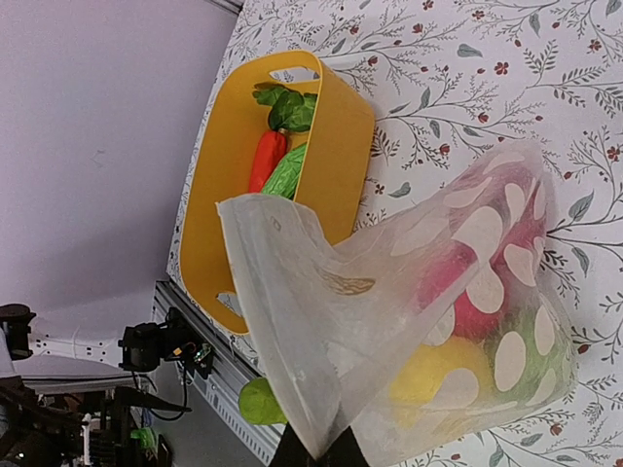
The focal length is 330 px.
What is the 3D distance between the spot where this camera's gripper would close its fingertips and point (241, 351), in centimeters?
46.2

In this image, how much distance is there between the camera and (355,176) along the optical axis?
13.93 inches

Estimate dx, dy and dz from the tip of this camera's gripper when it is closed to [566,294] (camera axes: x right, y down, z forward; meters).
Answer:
(0.216, 0.001, 0.132)

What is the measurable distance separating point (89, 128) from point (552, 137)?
0.780 m

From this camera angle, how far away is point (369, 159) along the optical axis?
1.252 feet

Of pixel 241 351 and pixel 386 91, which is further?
pixel 241 351

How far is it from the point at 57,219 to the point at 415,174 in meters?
0.698

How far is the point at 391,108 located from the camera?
0.366 metres

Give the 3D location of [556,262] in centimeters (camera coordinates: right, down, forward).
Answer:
(21.1, 2.6, 23.5)

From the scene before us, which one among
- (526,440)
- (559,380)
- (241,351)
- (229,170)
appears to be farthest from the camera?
(241,351)

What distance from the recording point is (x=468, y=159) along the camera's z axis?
300mm

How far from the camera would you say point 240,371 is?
20.26 inches

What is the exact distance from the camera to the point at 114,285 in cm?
70.3

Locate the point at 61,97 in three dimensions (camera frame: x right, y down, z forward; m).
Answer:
(-0.514, -0.275, 0.506)

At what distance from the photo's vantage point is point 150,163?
69.8cm

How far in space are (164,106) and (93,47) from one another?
0.222 metres

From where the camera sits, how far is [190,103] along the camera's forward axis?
0.723m

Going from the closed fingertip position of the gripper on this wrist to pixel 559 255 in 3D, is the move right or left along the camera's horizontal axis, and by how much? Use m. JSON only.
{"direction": "right", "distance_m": 0.212}

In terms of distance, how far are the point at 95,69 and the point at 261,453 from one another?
805 mm

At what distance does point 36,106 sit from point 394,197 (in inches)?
27.10

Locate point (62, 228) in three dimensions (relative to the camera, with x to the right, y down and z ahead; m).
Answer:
(-0.545, -0.008, 0.583)

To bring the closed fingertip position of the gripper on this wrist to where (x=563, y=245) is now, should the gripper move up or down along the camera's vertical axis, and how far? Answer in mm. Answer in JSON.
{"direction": "up", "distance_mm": 40}

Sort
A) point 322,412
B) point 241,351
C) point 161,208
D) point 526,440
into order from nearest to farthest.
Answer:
point 322,412 → point 526,440 → point 241,351 → point 161,208

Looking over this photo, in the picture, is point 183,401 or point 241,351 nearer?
point 241,351

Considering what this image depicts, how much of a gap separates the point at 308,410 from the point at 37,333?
619 mm

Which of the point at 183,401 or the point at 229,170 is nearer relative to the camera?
the point at 229,170

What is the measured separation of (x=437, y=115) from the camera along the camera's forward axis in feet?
1.068
